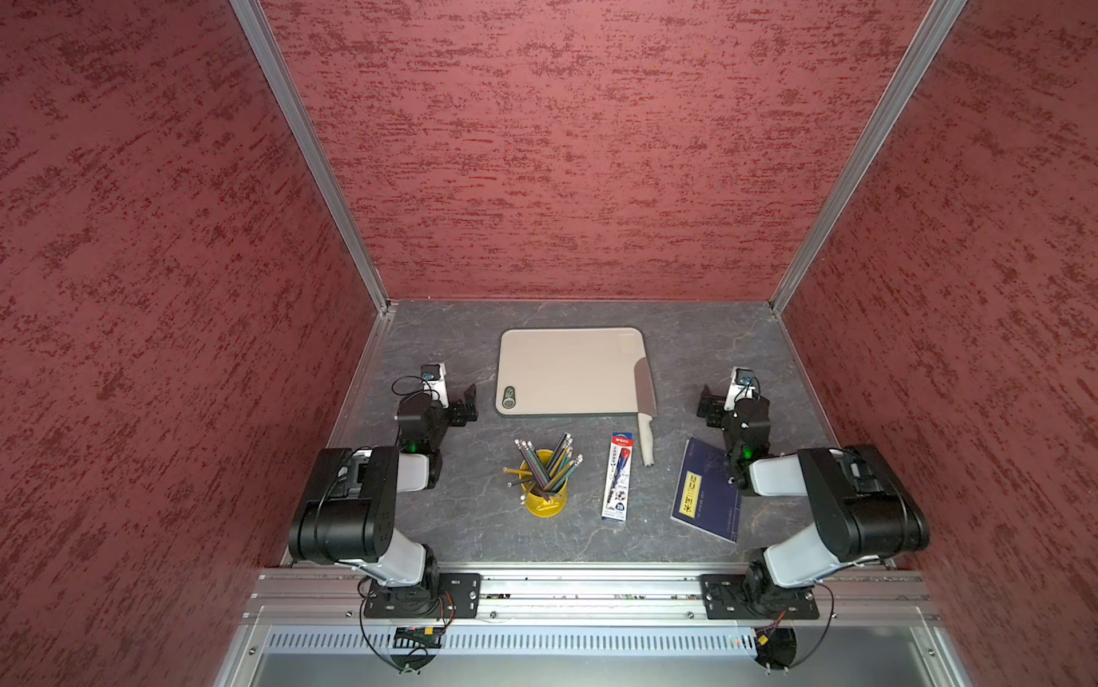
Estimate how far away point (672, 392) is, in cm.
104.4
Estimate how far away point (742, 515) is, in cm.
85.1
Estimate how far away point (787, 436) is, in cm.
96.6
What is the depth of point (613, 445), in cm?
93.1
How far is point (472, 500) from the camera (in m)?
0.87
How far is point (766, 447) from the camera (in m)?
0.74
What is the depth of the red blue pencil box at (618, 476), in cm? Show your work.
Edge pixels: (613, 520), (623, 432)
True size ≈ 19.2 cm
Apparent size = √((623 - 613)² + (520 - 432)²) = 89 px
Focal length ≈ 410 px
Distance from the camera = focal length × true size / apparent size = 410 × 19.2 / 89 = 88.4 cm
